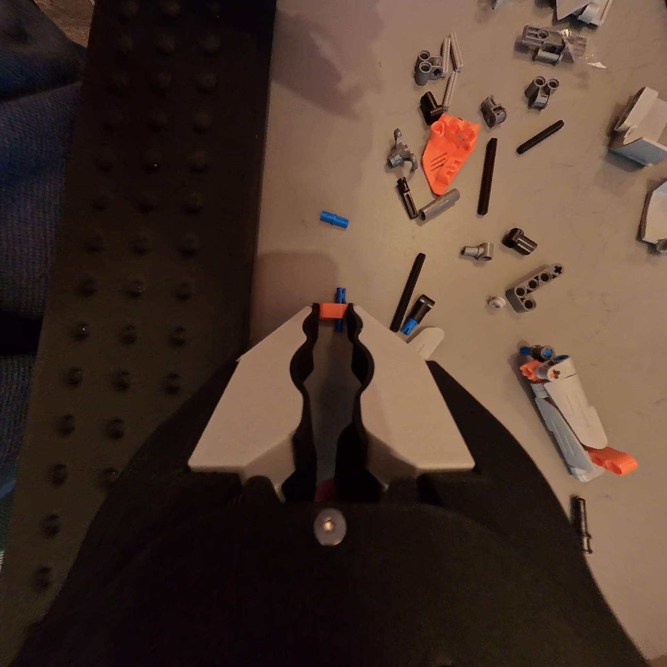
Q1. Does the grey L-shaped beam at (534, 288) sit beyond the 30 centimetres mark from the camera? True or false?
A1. False.

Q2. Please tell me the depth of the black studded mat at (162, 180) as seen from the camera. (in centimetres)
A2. 14.1

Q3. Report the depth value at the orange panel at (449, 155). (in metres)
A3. 0.165

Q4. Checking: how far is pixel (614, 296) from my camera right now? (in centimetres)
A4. 16.0

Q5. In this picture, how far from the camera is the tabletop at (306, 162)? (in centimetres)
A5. 16.5

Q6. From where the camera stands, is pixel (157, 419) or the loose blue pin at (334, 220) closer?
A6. pixel (157, 419)

